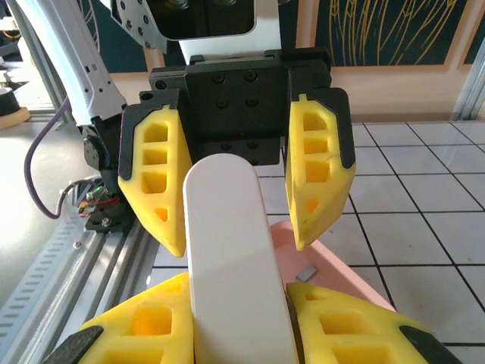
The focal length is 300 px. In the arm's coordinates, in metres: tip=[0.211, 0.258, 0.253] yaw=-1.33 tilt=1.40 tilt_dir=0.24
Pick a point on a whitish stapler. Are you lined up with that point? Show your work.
Whitish stapler: pixel (235, 258)
Spot straight below the gripper: (248, 295)
Error right in the picture ≈ -0.005 m
Error up in the picture ≈ -0.006 m (measured in the arm's xy plane; from this camera angle, the point appears above the landing spot)
Picture right, in the arm's axes = (cos(yaw), sin(yaw)) = (cos(-1.33), sin(-1.33)) = (0.238, -0.971)
Picture up, in the arm's axes = (-sin(yaw), cos(yaw)) = (0.971, 0.238)
Move = error right · picture right + error up · picture up = -0.005 · (0.238, -0.971) + (-0.006) · (0.971, 0.238) = (-0.007, 0.003) m
New position = tip + move = (0.211, 0.258) + (-0.007, 0.003) = (0.204, 0.261) m
Distance to move = √((-0.007)² + 0.003²) = 0.008 m
Lined up (within 0.02 m)? 0.008 < 0.02, so yes
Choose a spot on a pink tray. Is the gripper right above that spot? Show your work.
Pink tray: pixel (356, 277)
Spot straight below the gripper: (248, 295)
Error right in the picture ≈ 0.124 m
Error up in the picture ≈ 0.151 m
Picture right, in the arm's axes = (cos(yaw), sin(yaw)) = (cos(-1.33), sin(-1.33)) = (0.238, -0.971)
Picture up, in the arm's axes = (-sin(yaw), cos(yaw)) = (0.971, 0.238)
Move = error right · picture right + error up · picture up = 0.124 · (0.238, -0.971) + 0.151 · (0.971, 0.238) = (0.176, -0.084) m
New position = tip + move = (0.211, 0.258) + (0.176, -0.084) = (0.387, 0.174) m
Distance to move = √(0.176² + (-0.084)²) = 0.195 m
Lined up (within 0.02 m)? 0.195 ≥ 0.02, so no
